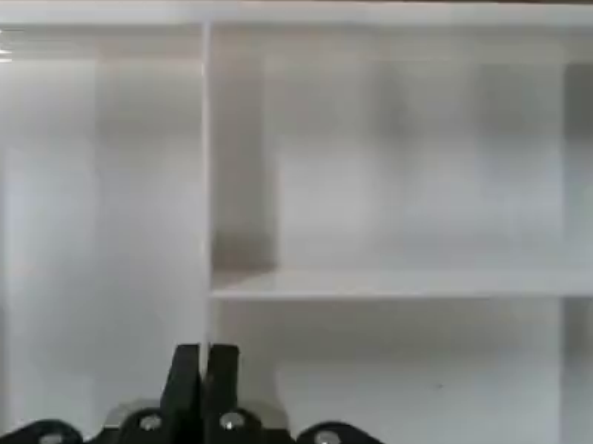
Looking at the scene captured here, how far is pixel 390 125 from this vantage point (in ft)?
0.582

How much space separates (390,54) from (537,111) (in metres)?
0.050

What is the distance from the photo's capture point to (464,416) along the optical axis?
18.8cm

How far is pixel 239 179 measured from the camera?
0.172 metres

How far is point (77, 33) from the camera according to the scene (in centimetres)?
14.1

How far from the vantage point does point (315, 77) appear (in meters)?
0.172

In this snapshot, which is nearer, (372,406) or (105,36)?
(105,36)

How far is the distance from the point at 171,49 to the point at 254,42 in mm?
23

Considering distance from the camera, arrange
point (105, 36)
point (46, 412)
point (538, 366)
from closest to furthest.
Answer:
point (105, 36) → point (46, 412) → point (538, 366)

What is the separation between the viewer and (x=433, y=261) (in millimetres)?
184

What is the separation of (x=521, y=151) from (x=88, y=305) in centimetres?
14.0

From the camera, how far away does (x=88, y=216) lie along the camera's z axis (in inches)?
6.55

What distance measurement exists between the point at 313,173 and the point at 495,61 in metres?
0.065

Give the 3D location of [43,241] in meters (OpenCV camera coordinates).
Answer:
(-0.075, 0.006, 0.165)

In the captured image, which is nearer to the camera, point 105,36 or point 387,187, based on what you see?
point 105,36

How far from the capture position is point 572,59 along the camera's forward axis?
0.594 feet

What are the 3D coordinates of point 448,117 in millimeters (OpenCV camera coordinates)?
(46, -32, 180)

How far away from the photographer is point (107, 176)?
166 mm

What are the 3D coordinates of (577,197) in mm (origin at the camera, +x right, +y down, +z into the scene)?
(87, -8, 188)

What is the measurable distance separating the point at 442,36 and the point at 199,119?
0.238 ft

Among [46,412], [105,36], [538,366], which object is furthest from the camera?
[538,366]
